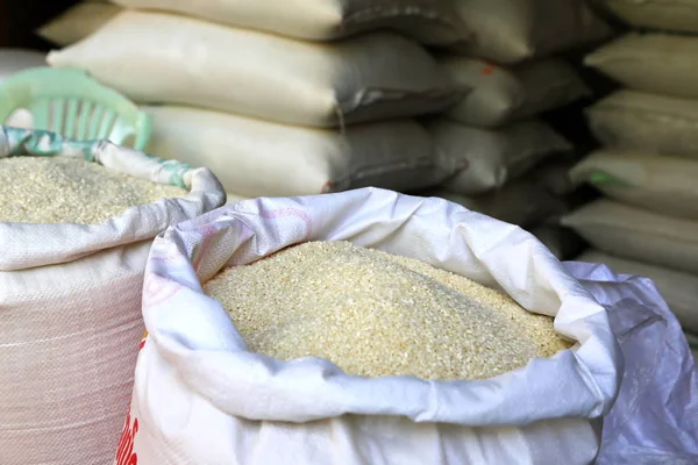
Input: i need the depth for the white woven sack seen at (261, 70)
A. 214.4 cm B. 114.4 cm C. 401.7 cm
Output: A
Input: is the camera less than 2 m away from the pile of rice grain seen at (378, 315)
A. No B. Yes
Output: B
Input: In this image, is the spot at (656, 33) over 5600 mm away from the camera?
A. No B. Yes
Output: A
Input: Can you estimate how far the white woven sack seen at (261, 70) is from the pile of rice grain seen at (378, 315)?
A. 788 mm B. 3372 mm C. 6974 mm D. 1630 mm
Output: A
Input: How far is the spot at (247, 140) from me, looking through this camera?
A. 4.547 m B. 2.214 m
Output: B
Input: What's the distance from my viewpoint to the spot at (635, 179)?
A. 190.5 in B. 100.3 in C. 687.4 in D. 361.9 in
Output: B
